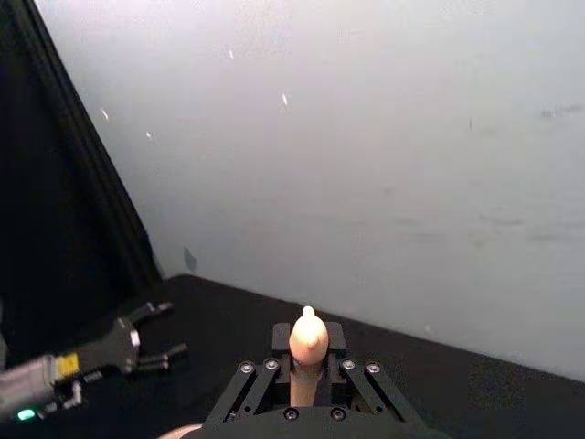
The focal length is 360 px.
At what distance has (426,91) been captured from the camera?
36.5cm

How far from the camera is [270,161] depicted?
564mm

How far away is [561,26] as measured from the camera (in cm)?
27.8

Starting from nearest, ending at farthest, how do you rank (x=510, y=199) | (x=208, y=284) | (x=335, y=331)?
(x=335, y=331) < (x=510, y=199) < (x=208, y=284)

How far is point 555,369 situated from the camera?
0.39 metres

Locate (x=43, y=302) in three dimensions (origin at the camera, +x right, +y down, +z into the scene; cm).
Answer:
(-63.6, 21.2, 91.8)

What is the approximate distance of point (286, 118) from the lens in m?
0.51

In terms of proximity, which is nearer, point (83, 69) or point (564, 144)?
point (564, 144)

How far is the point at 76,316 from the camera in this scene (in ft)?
3.19

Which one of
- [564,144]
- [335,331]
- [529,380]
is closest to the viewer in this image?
[335,331]

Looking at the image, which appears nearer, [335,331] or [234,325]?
[335,331]

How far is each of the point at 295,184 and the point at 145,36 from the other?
1.319 feet

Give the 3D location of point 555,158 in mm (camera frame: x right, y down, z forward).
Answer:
(234, -54, 315)

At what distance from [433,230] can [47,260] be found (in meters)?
0.94

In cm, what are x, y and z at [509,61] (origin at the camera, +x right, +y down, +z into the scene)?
(19.0, -13.7, 30.9)

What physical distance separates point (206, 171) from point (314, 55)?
34.3 cm

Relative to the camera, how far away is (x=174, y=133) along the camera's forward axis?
2.358 feet

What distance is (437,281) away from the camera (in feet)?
1.48

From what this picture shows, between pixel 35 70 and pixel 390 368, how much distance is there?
40.97 inches

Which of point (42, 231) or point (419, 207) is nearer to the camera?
point (419, 207)

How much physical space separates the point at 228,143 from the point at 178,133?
15.1 cm

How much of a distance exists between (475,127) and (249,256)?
0.49 meters

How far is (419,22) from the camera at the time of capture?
0.34 metres
